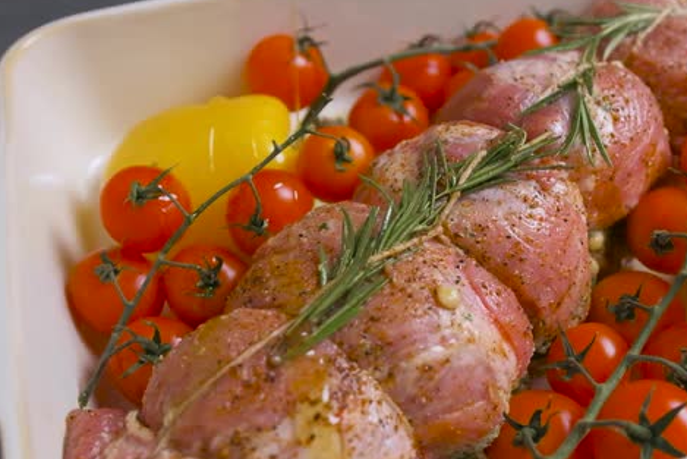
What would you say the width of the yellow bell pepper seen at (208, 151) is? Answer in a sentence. The true width of the yellow bell pepper seen at (208, 151) is 6.1 cm.
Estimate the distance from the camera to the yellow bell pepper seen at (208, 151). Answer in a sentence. The range from the camera to the yellow bell pepper seen at (208, 151) is 41.4 cm.
